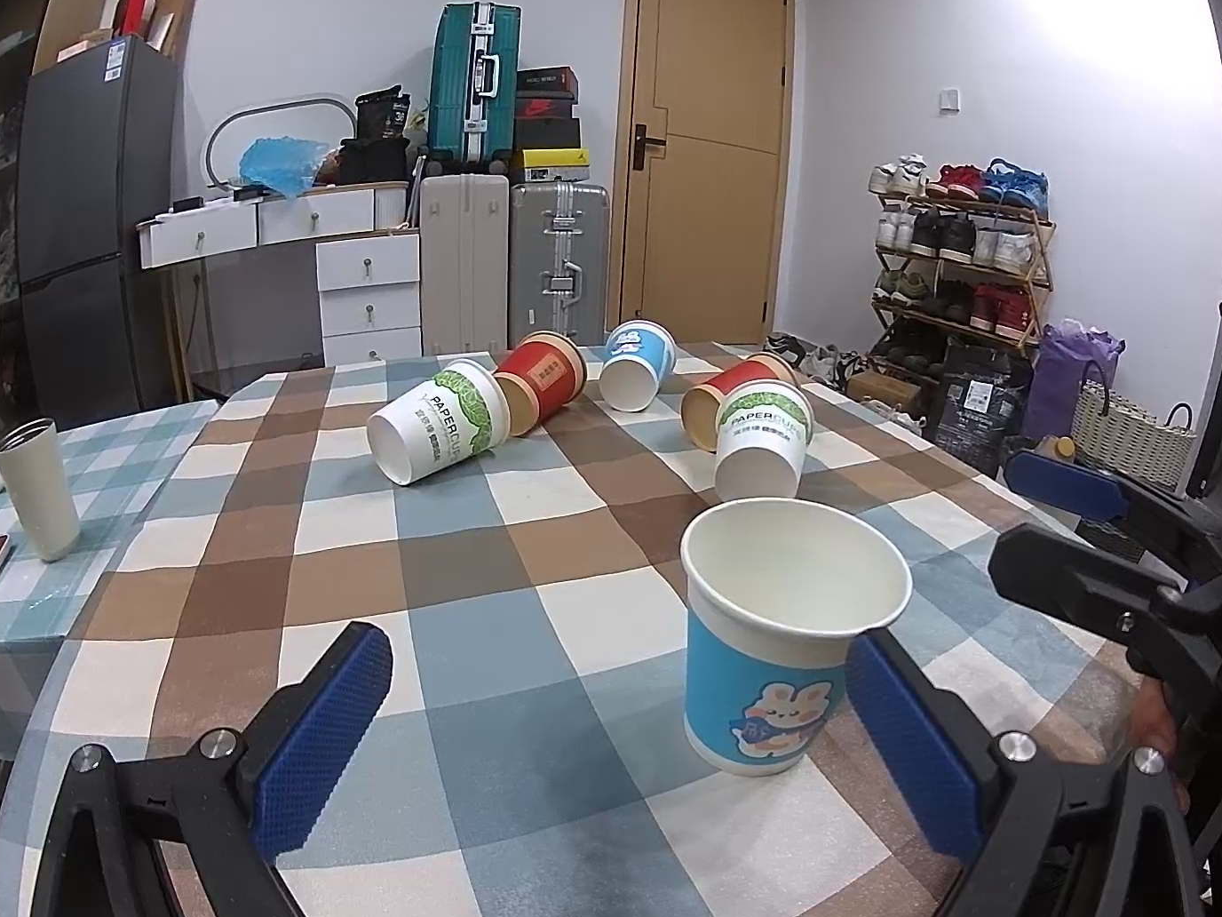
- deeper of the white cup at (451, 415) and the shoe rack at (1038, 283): shoe rack
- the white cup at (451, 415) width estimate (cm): 6.1
